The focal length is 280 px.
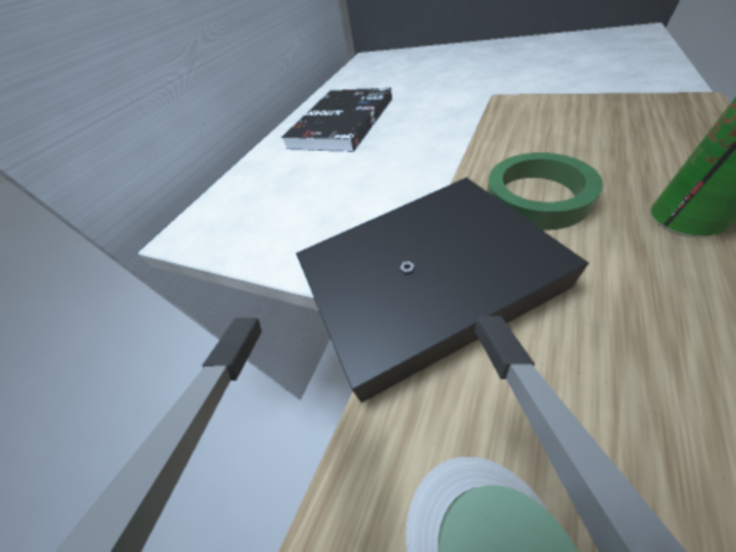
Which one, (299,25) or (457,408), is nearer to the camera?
(457,408)

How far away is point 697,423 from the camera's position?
16.6 centimetres

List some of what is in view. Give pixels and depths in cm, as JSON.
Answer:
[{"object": "bottle", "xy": [480, 512], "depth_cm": 6.6}, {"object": "nut", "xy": [407, 265], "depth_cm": 23.2}, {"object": "box", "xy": [443, 286], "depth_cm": 21.6}, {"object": "book", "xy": [338, 120], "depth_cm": 47.4}]

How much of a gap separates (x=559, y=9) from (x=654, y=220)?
62.7cm

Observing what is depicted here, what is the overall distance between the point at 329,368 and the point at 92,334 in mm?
1190

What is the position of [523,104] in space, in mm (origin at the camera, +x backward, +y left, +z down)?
(-444, -249, -274)

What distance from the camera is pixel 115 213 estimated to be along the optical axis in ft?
1.242

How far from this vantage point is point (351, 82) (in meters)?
0.645

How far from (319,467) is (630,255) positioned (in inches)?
12.03

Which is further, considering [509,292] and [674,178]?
[674,178]

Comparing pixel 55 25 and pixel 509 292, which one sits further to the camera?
pixel 55 25

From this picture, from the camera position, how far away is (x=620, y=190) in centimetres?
29.4

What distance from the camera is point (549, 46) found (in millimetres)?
578

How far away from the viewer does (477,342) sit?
8.61 inches

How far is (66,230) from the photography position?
6.394ft

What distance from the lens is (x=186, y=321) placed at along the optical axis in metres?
1.257

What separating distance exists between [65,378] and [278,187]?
4.861 feet

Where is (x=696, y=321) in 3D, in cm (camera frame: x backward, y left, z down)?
(-20.2, -23.8, 3.3)
